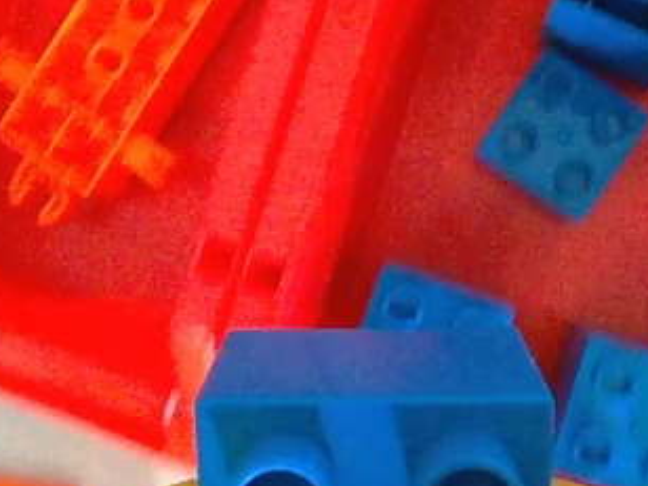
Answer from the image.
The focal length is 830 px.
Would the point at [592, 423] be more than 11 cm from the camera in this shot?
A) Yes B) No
A
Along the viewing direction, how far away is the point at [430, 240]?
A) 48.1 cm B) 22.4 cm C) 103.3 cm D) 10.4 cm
B
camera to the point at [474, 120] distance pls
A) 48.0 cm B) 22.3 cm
B
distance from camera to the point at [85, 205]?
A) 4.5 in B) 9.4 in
B
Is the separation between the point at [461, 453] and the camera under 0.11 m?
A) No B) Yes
B
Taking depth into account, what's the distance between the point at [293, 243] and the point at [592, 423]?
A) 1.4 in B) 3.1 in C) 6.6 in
B
